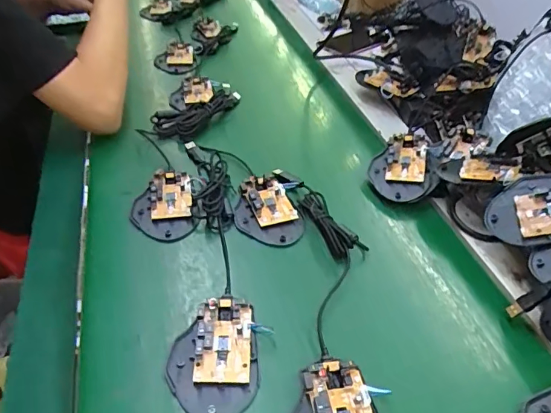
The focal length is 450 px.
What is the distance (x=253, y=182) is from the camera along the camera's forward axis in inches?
20.74

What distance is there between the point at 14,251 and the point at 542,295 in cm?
96.1

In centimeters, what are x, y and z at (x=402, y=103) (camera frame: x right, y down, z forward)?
(19.2, -15.6, 69.2)

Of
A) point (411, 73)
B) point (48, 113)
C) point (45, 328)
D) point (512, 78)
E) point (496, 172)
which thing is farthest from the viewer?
point (411, 73)

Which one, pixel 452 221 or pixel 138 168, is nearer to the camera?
pixel 452 221

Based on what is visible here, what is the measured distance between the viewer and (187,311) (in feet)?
1.345

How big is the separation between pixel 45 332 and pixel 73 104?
1.032ft

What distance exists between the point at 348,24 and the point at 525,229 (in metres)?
0.624

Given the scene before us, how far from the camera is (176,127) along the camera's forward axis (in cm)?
62.5

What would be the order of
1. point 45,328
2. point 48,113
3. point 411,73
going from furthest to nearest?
point 411,73 > point 48,113 > point 45,328

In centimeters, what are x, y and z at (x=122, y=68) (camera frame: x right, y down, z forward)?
(-19.1, -17.2, 56.3)

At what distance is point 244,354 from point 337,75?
59.7 centimetres

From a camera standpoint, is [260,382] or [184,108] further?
[184,108]

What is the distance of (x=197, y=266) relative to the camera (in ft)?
1.482

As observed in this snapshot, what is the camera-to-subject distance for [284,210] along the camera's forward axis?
50.6 centimetres

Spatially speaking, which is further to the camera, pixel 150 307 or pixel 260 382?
pixel 150 307

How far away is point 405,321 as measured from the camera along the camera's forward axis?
416 mm

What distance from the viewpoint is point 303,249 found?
1.547ft

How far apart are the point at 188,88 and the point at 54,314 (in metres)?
0.409

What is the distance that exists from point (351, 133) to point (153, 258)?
1.243 meters

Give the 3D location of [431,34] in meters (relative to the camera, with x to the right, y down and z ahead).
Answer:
(0.274, -0.302, 0.806)

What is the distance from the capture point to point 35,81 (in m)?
0.578

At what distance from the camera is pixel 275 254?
1.540 feet
